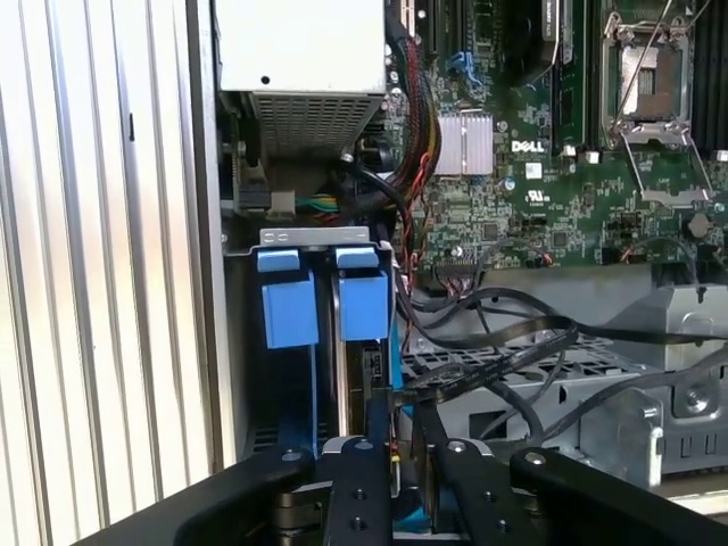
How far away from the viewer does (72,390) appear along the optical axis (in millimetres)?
310

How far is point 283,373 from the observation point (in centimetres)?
31.6

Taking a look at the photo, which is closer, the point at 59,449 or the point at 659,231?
the point at 59,449

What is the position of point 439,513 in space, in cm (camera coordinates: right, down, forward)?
(1.7, 5.1, 9.7)

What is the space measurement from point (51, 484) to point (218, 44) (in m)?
0.32

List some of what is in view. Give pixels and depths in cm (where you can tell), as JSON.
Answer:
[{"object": "disk", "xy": [366, 369], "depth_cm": 19.5}, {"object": "black wire", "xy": [501, 356]}, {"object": "perforated drive cage", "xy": [556, 395], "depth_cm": 27.3}]

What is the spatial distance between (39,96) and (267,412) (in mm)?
255

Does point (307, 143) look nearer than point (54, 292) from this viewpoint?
Yes

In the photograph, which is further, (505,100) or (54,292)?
(505,100)

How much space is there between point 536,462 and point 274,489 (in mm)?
58

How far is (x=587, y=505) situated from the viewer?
0.283 ft

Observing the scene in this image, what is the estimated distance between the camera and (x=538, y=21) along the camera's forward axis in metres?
0.26

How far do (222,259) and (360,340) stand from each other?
6.6cm

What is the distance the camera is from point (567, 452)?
0.27 m

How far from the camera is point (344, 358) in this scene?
19.3cm

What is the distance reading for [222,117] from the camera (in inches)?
6.93

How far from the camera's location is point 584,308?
0.37m

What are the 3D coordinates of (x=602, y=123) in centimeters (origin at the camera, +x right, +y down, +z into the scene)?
(18.4, -12.0, 34.4)
